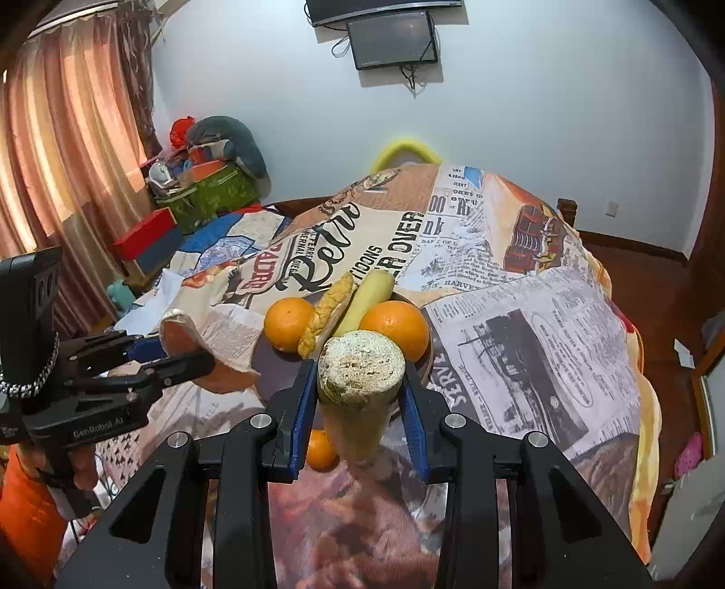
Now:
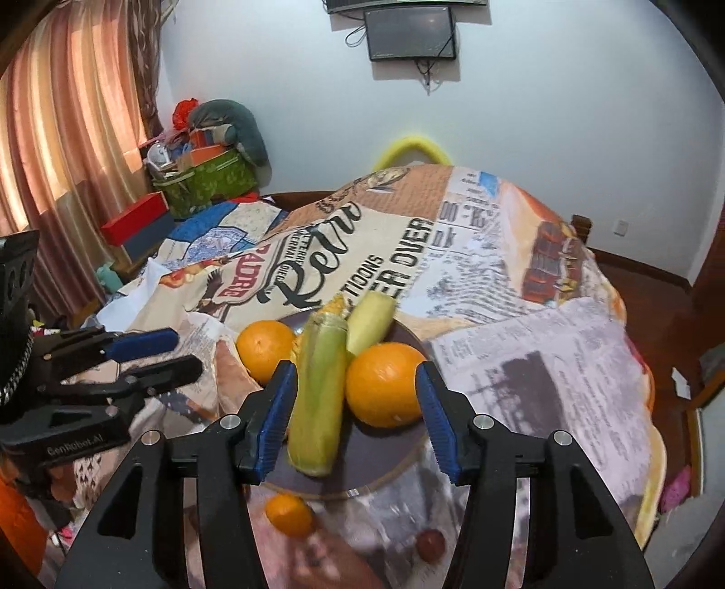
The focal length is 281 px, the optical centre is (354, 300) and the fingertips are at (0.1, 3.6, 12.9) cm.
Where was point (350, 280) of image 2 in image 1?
[354, 267]
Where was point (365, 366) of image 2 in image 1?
[373, 317]
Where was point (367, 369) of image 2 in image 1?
[375, 318]
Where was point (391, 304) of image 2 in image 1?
[390, 281]
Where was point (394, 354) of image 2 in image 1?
[394, 309]
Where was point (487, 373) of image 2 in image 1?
[474, 328]
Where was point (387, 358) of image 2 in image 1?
[390, 311]
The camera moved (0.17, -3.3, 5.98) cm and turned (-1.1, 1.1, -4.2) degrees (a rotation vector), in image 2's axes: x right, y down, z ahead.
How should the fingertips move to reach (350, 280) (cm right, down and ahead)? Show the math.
Same point in image 1: (354, 267)
Lens distortion: small
Corrected for the turn = (354, 267) rotated by (1.1, -1.1, 4.2) degrees = (351, 261)
Shift in y = 261 - 280 = -19 px
Pixels from centre = 261 - 300 = -39 px
Depth = (focal length × move down - pixels from centre × move ahead) / shift = (281 × (-3.3) - (-39) × 5.98) / (-19) = (-927.3 - (-233.22)) / (-19) = -694.08 / (-19) = 36.5 cm
Right of the camera = (x - centre x) × depth / focal length = (350 - 354) × 36.5 / 281 = -0.5 cm
Down from the camera = (y - centre y) × depth / focal length = (280 - 300) × 36.5 / 281 = -2.6 cm
Offset = (right, down, depth) - fingertips = (-0.5, -2.6, 36.5) - (0.1, 3.6, 12.9) = (-0.6, -6.2, 23.6) cm
Would the fingertips close on that exact spot? no
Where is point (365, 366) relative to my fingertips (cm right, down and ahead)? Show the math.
Same point in image 1: (373, 317)
Lens distortion: small
Corrected for the turn = (373, 317) rotated by (1.1, -1.1, 4.2) degrees = (366, 313)
Shift in y = 313 - 366 = -53 px
Pixels from centre = 313 - 300 = 13 px
Depth = (focal length × move down - pixels from centre × move ahead) / shift = (281 × (-3.3) - 13 × 5.98) / (-53) = (-927.3 - 77.74) / (-53) = -1005.04 / (-53) = 19.0 cm
Right of the camera = (x - centre x) × depth / focal length = (365 - 354) × 19.0 / 281 = 0.7 cm
Down from the camera = (y - centre y) × depth / focal length = (366 - 300) × 19.0 / 281 = 4.5 cm
Offset = (right, down, depth) - fingertips = (0.7, 4.5, 19.0) - (0.1, 3.6, 12.9) = (0.6, 0.9, 6.1) cm
Would the fingertips close on that exact spot? no
